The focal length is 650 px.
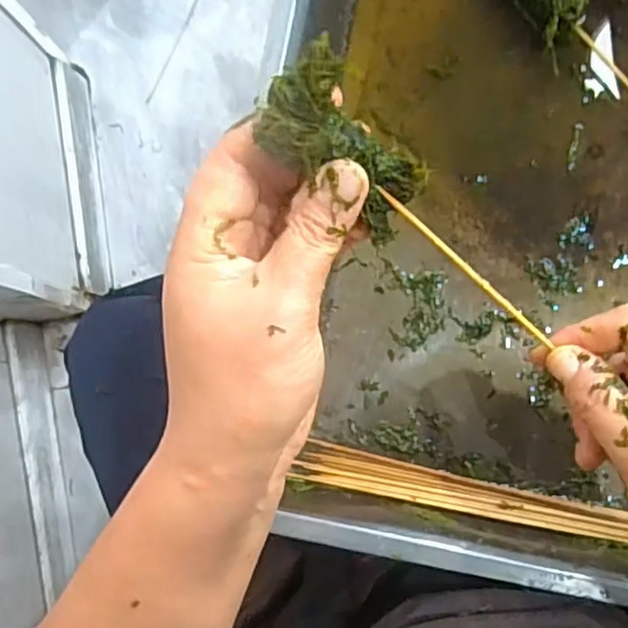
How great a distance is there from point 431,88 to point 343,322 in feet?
0.534

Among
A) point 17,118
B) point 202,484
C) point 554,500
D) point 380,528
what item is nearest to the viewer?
point 202,484

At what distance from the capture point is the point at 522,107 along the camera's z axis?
1.441ft

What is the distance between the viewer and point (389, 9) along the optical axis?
464 millimetres

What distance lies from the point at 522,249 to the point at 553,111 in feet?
0.292

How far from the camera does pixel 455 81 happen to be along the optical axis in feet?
1.483

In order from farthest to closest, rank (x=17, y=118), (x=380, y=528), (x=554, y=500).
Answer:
(x=17, y=118) > (x=554, y=500) > (x=380, y=528)

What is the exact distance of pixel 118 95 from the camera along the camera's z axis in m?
1.165

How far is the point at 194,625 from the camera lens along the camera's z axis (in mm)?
271

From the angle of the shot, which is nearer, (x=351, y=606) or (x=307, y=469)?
(x=351, y=606)

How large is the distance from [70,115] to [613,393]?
102.2 cm

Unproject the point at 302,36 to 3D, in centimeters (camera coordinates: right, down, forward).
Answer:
(-0.2, -14.7, 39.9)

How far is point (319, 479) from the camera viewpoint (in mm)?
402

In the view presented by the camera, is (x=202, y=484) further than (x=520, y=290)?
No

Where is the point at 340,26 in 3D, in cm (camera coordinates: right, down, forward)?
(2.1, -17.0, 44.2)

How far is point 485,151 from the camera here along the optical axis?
0.440 meters

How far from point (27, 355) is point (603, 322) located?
982mm

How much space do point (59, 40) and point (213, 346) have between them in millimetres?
1065

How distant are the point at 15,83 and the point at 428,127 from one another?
0.709 metres

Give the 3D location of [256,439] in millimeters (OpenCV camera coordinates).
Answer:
(-21, 50, 251)

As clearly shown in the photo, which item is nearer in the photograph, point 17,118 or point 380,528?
point 380,528

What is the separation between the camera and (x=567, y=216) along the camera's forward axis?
1.390 feet

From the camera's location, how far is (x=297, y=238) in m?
0.254
